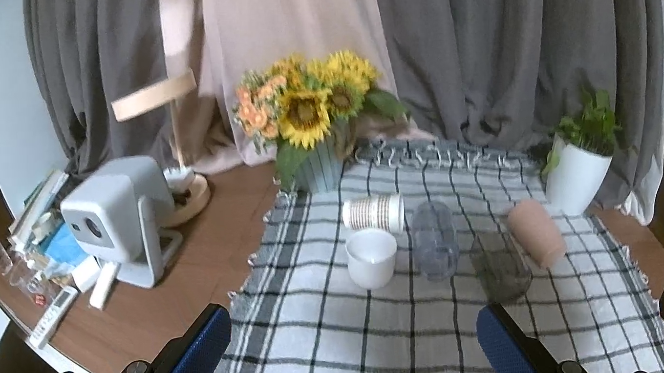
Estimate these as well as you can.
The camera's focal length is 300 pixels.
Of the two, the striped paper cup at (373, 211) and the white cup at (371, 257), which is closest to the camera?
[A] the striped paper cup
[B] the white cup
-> B
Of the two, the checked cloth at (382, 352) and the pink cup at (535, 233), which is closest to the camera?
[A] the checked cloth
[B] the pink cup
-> A
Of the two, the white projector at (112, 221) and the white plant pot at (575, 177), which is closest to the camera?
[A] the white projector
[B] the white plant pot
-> A
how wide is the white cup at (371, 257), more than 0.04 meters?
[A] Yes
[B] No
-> A
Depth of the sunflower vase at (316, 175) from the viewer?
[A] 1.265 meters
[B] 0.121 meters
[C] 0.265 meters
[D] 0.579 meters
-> D
